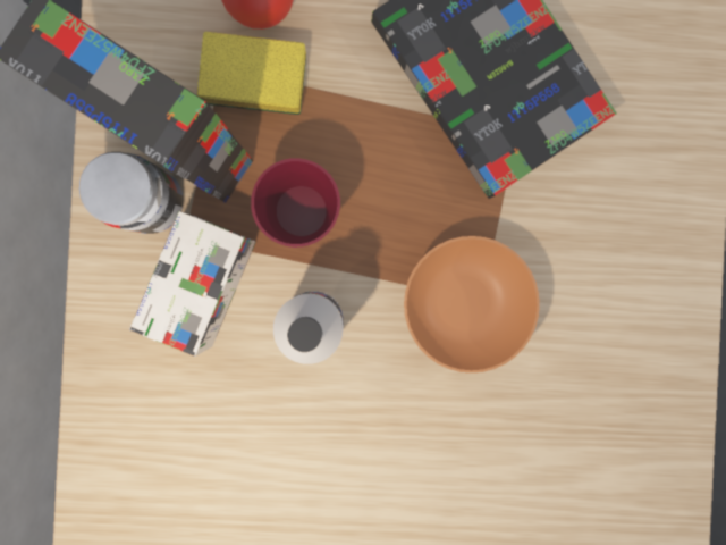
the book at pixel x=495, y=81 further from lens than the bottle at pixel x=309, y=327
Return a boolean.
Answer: true
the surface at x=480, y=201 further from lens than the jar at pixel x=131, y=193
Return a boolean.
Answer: true
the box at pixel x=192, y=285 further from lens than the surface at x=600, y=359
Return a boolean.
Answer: false
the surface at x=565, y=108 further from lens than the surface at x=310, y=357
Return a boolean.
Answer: true
